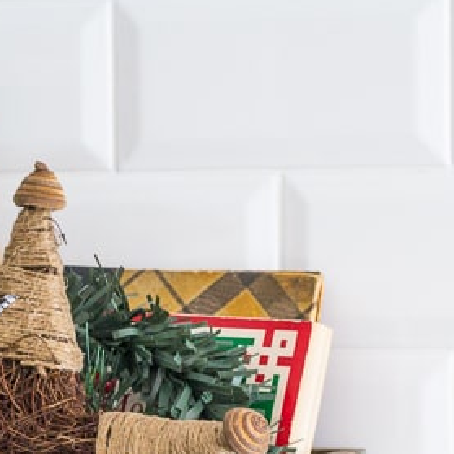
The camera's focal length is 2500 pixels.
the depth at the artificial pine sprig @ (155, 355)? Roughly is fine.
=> 119cm
